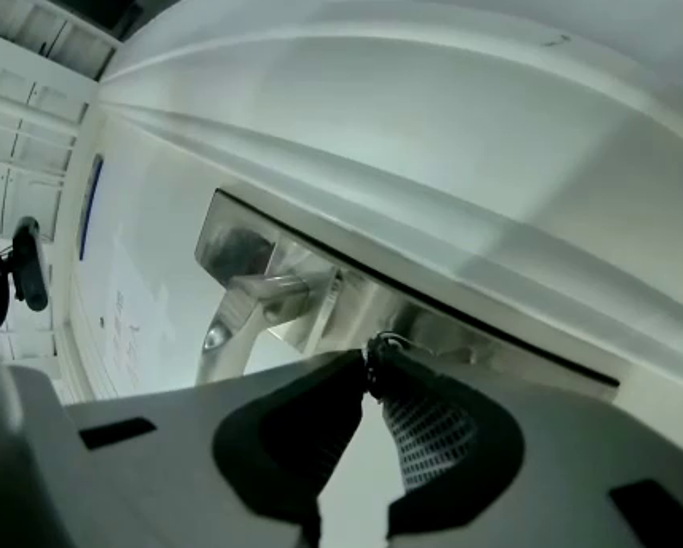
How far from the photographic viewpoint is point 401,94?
8.1 centimetres

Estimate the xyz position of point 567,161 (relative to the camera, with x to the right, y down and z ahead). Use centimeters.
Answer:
(7.9, -3.7, 5.6)

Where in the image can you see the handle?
(247, 292)

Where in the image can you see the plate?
(343, 308)

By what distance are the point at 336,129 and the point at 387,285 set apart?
85 millimetres

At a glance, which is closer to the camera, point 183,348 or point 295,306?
point 295,306

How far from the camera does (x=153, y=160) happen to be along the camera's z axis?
11.20 inches

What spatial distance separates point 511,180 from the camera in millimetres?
70

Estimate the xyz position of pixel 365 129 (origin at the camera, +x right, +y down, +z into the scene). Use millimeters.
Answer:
(10, -64, 95)

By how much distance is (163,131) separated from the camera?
0.213 meters

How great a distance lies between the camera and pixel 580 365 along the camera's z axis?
0.085 metres

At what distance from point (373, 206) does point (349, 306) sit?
0.060m

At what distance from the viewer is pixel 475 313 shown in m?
0.109

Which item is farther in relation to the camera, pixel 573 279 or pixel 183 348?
pixel 183 348

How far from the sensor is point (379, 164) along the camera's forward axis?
0.320ft

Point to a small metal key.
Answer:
(381,344)

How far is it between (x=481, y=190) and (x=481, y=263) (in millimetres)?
29

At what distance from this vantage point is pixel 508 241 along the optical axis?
0.257 ft

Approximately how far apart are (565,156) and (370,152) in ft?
0.262

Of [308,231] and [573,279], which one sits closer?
[573,279]
